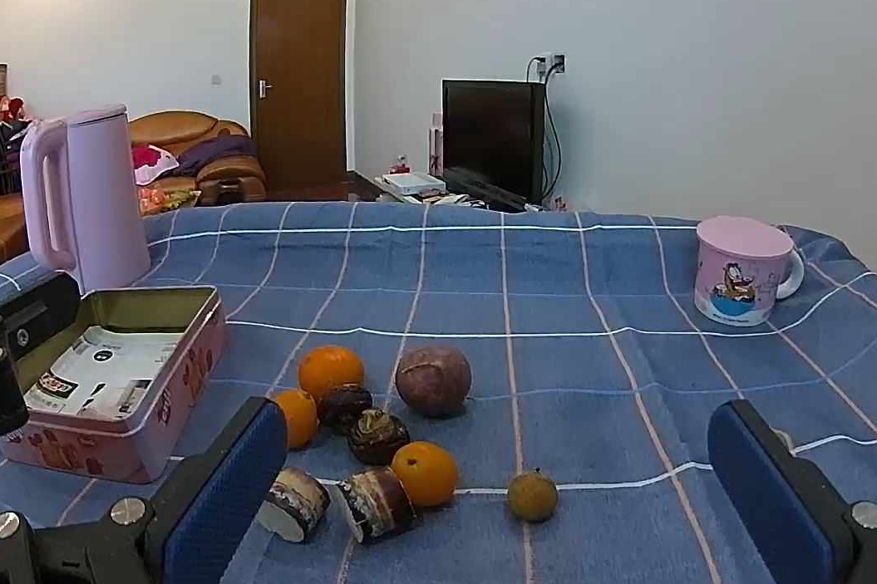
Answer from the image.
[request] How much jaw opening does the passion fruit seen at (x=434, y=379) require?
[1] 5 centimeters
[2] 9 centimeters
[reply] [1]
[request] For this image, determine the depth of the passion fruit seen at (x=434, y=379).
[1] 62 centimeters
[2] 31 centimeters
[3] 44 centimeters
[4] 87 centimeters
[reply] [2]
